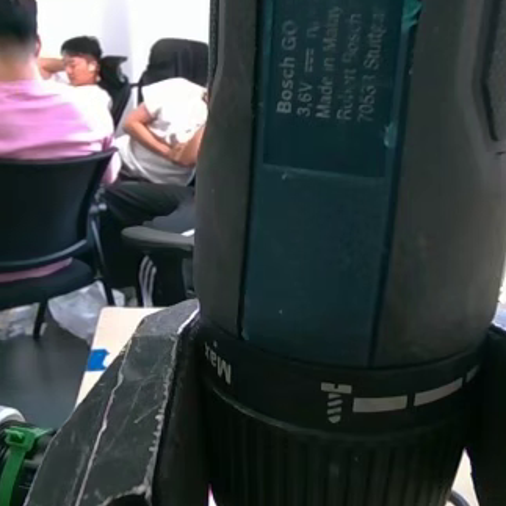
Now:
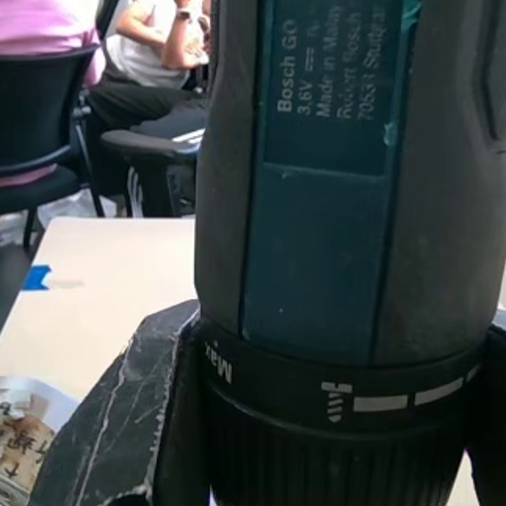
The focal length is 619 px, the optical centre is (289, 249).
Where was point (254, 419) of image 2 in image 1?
on the gripper
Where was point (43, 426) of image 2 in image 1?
hidden
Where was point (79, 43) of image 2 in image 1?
[99, 147]
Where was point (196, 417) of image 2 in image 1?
on the gripper
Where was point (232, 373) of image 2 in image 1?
on the gripper
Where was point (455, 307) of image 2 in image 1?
on the gripper
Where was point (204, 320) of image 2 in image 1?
on the gripper
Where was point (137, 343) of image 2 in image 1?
on the gripper
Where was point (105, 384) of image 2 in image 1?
on the gripper
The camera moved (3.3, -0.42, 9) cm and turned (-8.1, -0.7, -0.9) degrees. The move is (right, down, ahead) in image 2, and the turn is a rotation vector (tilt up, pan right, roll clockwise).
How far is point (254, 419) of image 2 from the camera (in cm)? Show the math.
Match in image 1: it moves with the camera, so can't triangulate
Depth by eye ≈ 7.3 cm
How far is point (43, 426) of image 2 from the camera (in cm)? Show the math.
Match in image 1: hidden, so can't triangulate
Depth by eye ≈ 23.6 cm
